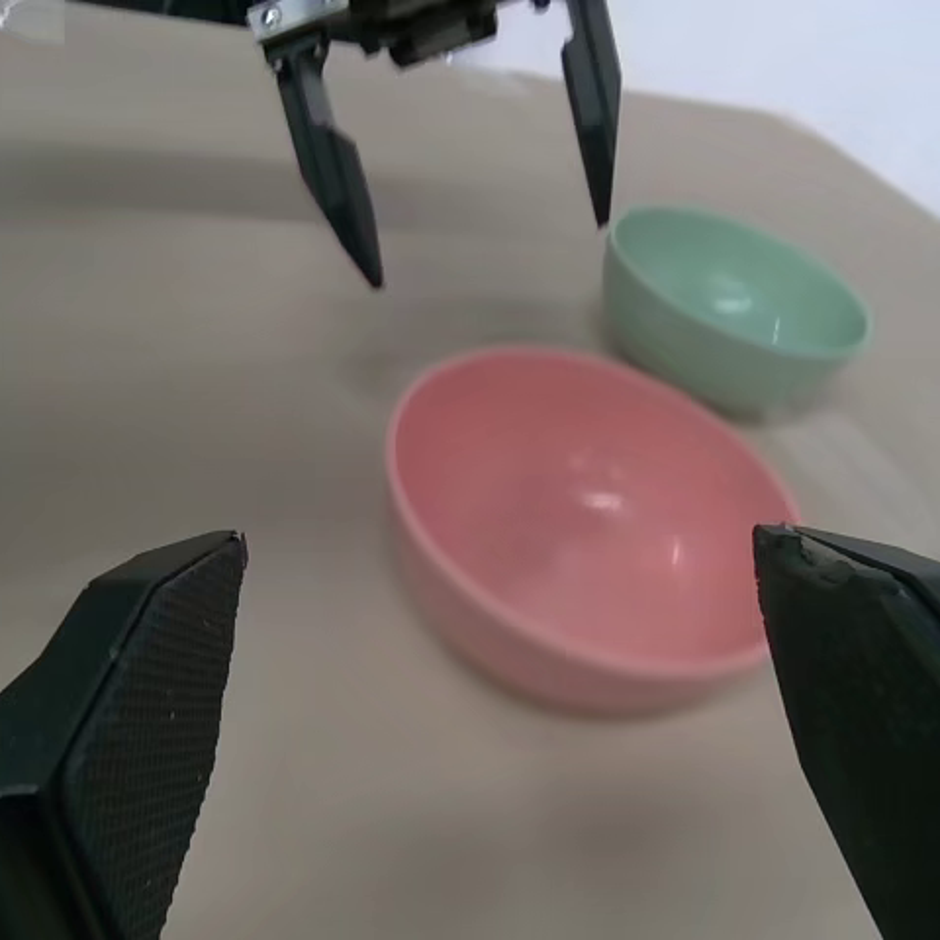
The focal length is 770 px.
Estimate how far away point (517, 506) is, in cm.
28.3
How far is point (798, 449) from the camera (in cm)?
37.1
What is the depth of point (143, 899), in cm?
6.8
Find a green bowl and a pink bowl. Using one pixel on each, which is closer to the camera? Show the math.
Green bowl: pixel (711, 288), depth ≈ 42.5 cm
Pink bowl: pixel (578, 510), depth ≈ 28.9 cm
Compare the depths: 28.9 < 42.5
Answer: pink bowl
